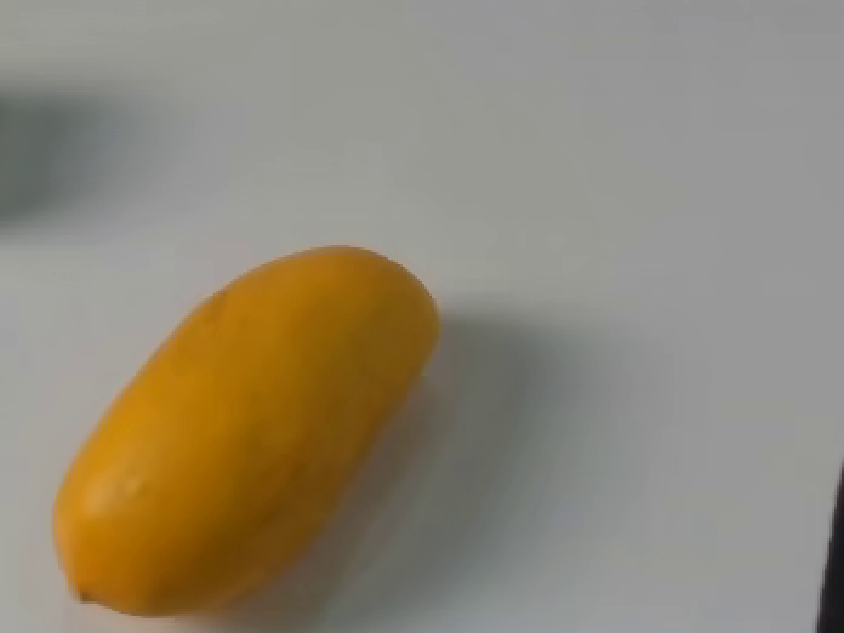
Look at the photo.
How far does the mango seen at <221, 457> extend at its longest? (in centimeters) about 11.1 cm
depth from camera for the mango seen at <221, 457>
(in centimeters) about 34.0 cm
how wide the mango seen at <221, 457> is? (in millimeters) about 57 mm
